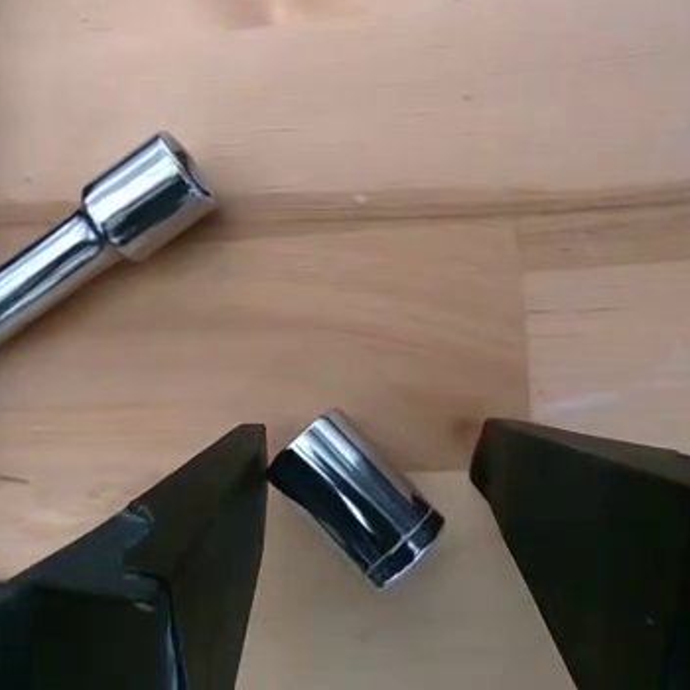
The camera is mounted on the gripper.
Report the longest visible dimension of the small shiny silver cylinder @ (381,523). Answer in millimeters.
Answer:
Approximately 28 millimeters.
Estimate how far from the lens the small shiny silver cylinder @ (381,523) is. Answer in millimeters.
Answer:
Looks like 104 millimeters.
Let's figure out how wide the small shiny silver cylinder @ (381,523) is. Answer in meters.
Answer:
roughly 0.015 meters
